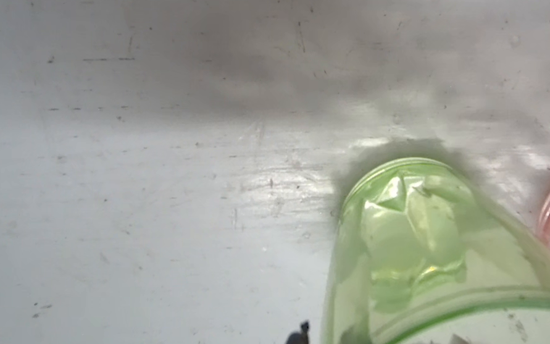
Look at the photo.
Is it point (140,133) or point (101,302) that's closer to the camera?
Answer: point (140,133)
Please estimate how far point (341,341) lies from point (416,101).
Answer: 7.9 centimetres
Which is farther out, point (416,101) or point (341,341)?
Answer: point (416,101)
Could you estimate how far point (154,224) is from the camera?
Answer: 16.3 centimetres
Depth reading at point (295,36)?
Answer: 12.9 centimetres
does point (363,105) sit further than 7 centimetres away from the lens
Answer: yes
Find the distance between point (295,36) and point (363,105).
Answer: 3.2 centimetres
